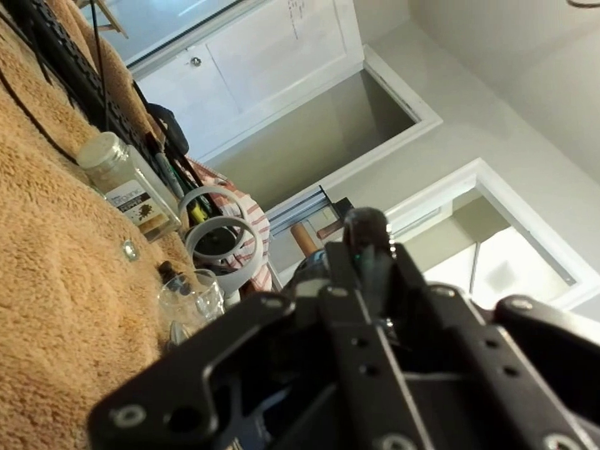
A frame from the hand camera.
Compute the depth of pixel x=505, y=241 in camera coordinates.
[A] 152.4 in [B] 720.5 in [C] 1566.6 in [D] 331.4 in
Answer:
[A] 152.4 in
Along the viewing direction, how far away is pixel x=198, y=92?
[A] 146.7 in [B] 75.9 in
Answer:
[A] 146.7 in
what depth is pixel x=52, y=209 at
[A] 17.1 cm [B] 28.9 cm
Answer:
[B] 28.9 cm
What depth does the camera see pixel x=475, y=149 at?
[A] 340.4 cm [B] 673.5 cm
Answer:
[A] 340.4 cm
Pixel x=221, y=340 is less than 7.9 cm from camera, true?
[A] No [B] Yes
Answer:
[A] No
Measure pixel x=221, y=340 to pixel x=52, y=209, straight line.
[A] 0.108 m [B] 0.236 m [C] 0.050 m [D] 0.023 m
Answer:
[B] 0.236 m
